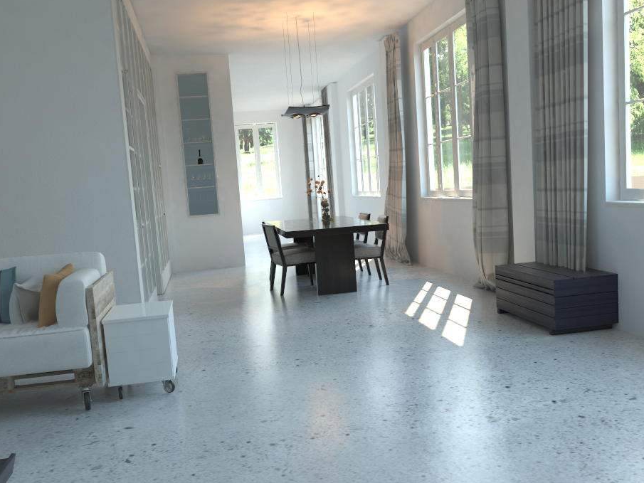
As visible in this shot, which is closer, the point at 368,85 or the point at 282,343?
the point at 282,343

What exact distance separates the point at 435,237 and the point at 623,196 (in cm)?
359

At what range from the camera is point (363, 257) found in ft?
23.2

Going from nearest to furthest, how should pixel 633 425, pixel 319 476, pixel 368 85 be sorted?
pixel 319 476, pixel 633 425, pixel 368 85

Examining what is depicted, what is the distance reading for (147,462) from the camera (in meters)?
2.82

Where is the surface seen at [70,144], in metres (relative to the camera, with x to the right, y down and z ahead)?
(-1.98, -0.76, 4.96)

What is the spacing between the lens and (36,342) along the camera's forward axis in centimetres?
341

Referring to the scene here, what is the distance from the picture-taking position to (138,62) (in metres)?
6.91

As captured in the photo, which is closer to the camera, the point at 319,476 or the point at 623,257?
the point at 319,476

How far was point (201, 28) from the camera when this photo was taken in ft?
26.2

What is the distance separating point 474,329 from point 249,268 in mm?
5189

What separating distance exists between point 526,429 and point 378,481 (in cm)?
83

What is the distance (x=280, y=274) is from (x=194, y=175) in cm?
226

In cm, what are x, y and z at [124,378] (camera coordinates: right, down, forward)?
(-116, 80, 368)

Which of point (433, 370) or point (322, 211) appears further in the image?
point (322, 211)

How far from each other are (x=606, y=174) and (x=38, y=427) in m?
4.06

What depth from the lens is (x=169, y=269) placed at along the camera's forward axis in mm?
9096

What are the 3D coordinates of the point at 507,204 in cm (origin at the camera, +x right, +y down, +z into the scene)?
(178, -35, 608)

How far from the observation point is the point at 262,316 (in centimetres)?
589

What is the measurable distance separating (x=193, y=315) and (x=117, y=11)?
9.32ft

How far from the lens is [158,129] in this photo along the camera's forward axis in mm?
9354

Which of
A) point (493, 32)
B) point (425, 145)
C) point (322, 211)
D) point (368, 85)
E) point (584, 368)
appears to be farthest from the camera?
point (368, 85)

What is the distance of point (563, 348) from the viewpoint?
4165 mm
